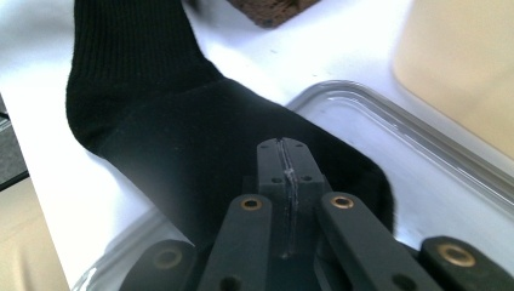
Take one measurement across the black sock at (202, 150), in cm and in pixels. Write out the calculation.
Actual size ≈ 8.4 cm
Edge pixels: (157, 205), (251, 93)
Size in the image = √((251 − 157)² + (205 − 93)²) = 146 px
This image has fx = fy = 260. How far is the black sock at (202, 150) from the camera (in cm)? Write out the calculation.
Depth = focal length × actual size / size in the image = 260 × 8.4 / 146 = 15.0 cm
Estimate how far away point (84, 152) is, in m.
0.166
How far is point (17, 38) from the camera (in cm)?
22.8
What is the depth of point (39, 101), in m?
0.190
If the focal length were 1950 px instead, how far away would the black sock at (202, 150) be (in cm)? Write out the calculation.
Depth = focal length × actual size / size in the image = 1950 × 8.4 / 146 = 112.2 cm
